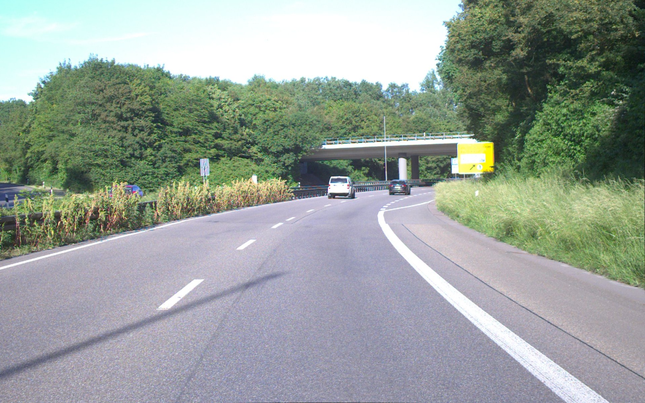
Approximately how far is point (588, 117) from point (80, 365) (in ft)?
115

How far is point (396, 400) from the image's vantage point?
8.08m

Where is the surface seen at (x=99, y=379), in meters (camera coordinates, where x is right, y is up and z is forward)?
(-1.69, -1.39, 8.85)

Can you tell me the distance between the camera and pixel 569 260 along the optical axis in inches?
881

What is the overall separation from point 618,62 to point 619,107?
3.25 meters

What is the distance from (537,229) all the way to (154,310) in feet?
49.1

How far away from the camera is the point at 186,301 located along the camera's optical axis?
47.5 ft

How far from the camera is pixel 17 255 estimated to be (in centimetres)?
2206

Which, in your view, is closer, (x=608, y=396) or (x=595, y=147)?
(x=608, y=396)

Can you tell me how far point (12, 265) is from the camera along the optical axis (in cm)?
2004

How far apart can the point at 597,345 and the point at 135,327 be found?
4.68m

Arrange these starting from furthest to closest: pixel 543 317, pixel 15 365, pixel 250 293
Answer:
pixel 250 293
pixel 543 317
pixel 15 365

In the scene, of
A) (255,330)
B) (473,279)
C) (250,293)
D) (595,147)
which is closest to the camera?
(255,330)

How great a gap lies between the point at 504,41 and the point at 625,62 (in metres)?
17.0

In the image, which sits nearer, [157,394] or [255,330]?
[157,394]

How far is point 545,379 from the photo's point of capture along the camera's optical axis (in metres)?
9.03

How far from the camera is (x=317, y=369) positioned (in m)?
9.49

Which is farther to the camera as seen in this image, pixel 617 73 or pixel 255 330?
pixel 617 73

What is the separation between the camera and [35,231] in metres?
24.5

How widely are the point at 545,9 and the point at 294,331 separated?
3718 cm

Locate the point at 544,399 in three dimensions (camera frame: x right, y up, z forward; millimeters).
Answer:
(1600, -1434, 8231)

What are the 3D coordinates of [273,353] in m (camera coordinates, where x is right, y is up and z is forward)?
(-0.42, -1.38, 10.27)

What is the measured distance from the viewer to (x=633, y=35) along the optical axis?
39.4m
